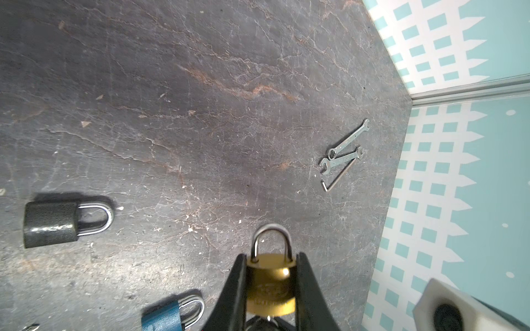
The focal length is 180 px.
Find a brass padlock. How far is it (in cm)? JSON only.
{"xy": [271, 269], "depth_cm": 7.9}
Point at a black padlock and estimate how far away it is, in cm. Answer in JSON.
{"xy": [52, 226], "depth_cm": 14.3}
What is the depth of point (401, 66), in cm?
54.5
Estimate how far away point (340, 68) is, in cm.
36.1
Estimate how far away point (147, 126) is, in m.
0.18
